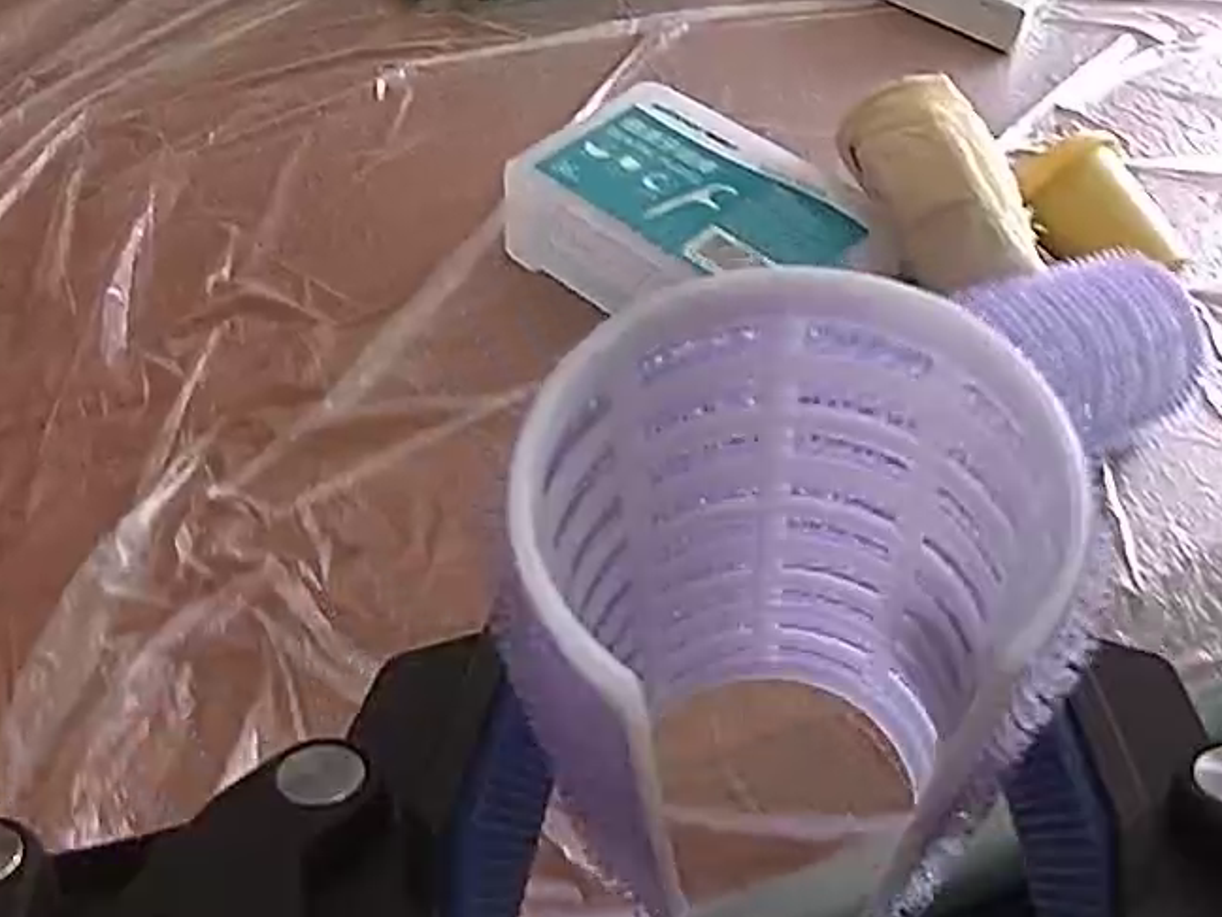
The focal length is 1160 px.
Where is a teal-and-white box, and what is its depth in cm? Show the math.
Pixel: (679, 195)
Endpoints: (501, 221), (807, 162)
Size in pixels = sqrt((807 - 501)^2 + (221 - 162)^2) = 312 px
Real size: about 7.1 cm
Depth = focal length * real size / size in pixels = 1160 * 7.1 / 312 = 26.4 cm
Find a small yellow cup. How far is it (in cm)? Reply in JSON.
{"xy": [1083, 195], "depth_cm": 27.4}
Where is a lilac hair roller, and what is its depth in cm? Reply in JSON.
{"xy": [792, 506], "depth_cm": 10.0}
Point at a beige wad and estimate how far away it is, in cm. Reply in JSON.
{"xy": [936, 174], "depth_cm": 24.3}
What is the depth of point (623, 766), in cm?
7.1
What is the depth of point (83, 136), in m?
0.273
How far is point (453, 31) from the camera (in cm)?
33.4
